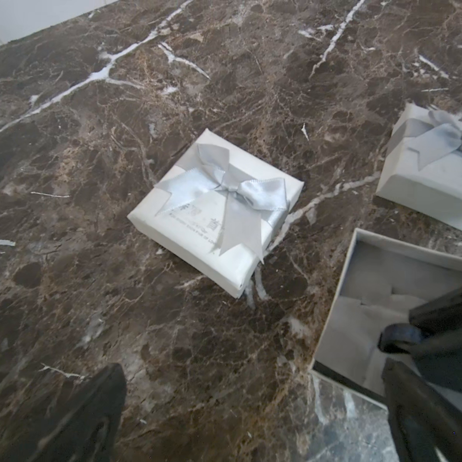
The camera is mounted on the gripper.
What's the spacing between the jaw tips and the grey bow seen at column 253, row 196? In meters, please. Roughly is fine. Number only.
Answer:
0.08
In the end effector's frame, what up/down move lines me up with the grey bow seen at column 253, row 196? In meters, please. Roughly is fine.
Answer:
0.04 up
